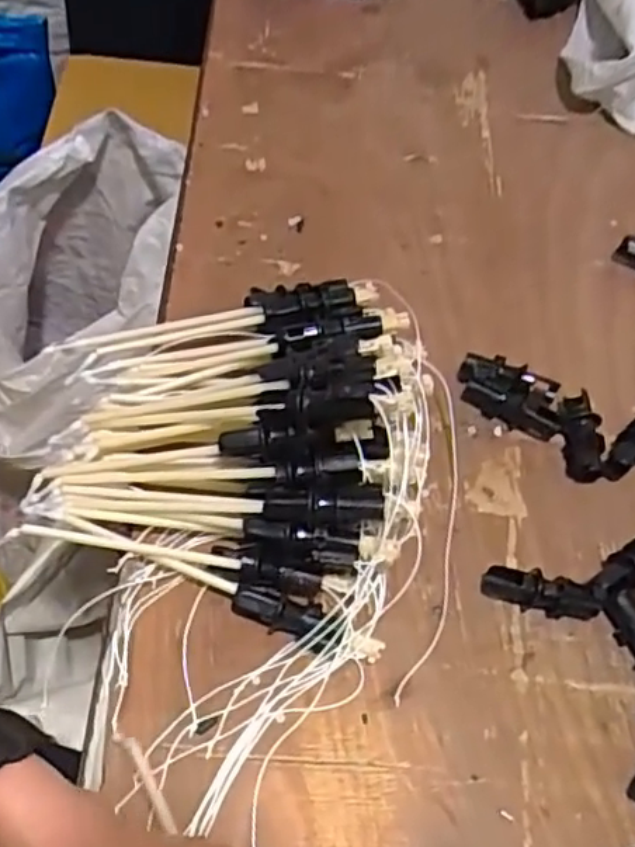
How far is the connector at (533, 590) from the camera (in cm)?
47.8
